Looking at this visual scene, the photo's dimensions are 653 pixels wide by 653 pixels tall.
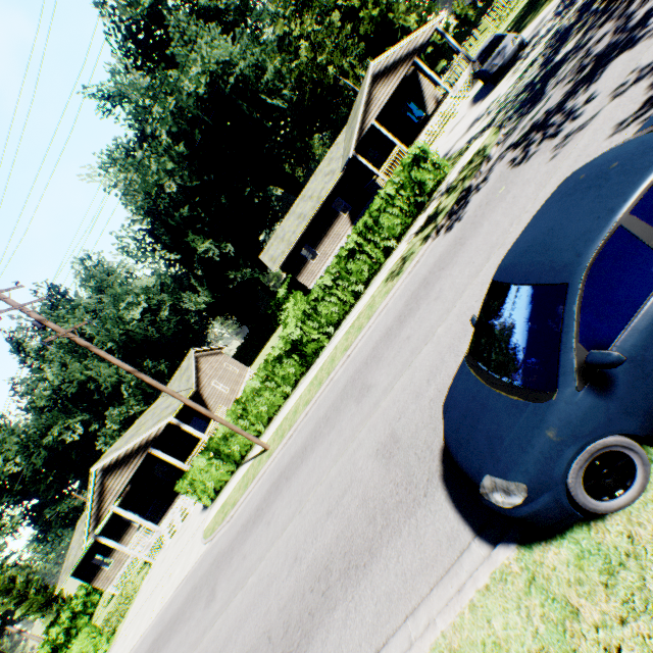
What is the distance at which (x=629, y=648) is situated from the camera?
2.38m

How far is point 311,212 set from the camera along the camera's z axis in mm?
28188

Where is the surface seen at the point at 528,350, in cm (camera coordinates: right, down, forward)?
(194, 23, 315)

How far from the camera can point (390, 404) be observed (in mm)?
7531

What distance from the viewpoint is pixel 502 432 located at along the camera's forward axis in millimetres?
3152

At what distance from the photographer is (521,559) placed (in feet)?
10.8

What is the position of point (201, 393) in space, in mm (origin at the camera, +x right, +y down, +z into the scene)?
(-9863, 5274, 25766)

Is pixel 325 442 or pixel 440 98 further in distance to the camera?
pixel 440 98

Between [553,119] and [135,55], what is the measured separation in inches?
2098

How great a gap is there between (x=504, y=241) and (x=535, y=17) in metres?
21.1

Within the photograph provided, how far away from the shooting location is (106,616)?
26375 millimetres

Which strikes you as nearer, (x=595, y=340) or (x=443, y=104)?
(x=595, y=340)

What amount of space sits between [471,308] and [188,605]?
13.6 m

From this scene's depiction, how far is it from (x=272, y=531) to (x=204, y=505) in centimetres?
1249

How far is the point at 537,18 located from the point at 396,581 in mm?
26989

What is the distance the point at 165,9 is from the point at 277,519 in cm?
5576

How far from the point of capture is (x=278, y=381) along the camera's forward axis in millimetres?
16031

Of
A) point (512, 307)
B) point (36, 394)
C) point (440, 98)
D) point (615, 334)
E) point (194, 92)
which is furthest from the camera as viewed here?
point (36, 394)

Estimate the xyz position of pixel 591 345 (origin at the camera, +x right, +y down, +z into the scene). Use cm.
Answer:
(219, 16, 271)

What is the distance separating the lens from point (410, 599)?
4242mm

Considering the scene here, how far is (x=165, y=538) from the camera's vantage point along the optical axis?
21547mm

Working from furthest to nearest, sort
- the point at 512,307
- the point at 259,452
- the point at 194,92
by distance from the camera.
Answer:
the point at 194,92 → the point at 259,452 → the point at 512,307

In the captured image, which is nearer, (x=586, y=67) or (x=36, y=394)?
(x=586, y=67)
